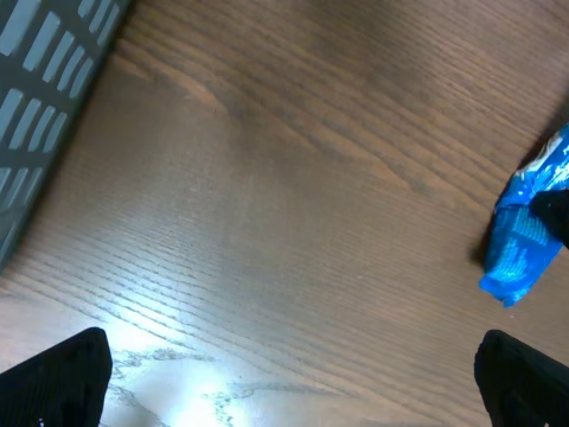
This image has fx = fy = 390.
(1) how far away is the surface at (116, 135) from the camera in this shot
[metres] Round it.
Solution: 0.28 m from the camera.
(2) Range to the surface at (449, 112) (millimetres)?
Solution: Somewhere near 320 mm.
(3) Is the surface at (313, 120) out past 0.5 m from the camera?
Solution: No.
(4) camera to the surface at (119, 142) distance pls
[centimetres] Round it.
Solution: I'd estimate 28 cm.
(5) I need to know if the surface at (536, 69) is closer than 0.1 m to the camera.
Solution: No.
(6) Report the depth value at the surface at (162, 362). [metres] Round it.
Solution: About 0.29 m.
